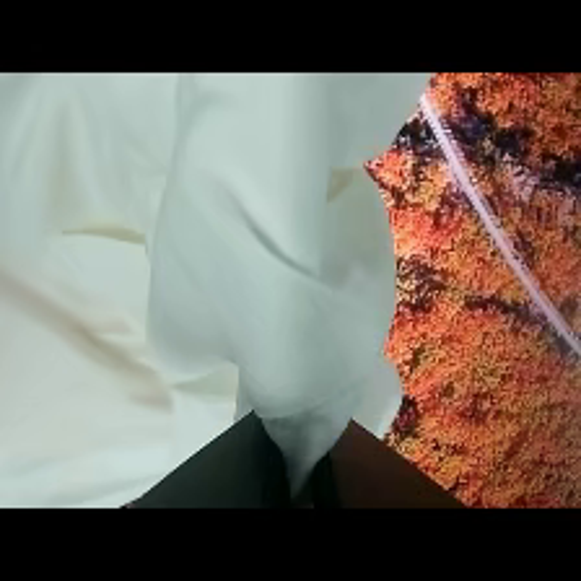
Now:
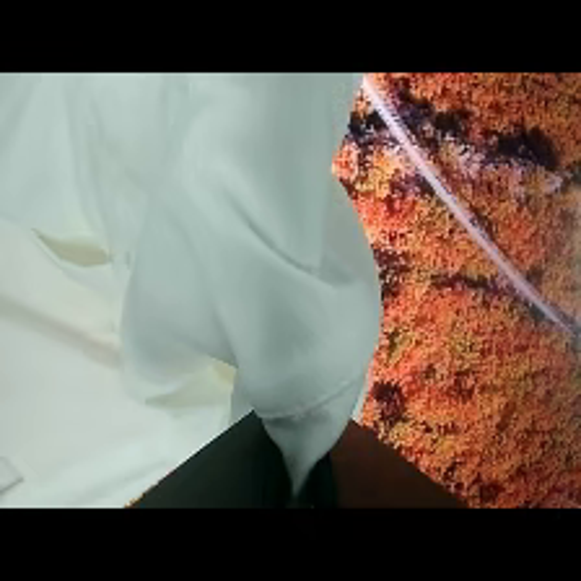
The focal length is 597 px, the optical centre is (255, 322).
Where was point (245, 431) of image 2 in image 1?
on the gripper
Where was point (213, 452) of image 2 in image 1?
on the gripper
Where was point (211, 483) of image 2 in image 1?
on the gripper
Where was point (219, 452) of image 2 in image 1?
on the gripper
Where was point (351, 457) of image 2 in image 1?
on the gripper
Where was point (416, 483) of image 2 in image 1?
on the gripper
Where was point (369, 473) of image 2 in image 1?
on the gripper
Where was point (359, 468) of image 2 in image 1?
on the gripper
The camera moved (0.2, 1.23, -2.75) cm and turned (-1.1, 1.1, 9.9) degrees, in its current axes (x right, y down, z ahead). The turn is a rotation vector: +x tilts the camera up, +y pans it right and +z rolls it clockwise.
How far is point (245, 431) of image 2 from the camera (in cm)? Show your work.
Same point in image 1: it moves with the camera, so can't triangulate
Estimated depth ≈ 13.8 cm
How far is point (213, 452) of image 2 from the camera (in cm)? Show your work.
Same point in image 1: it moves with the camera, so can't triangulate
Estimated depth ≈ 12.6 cm
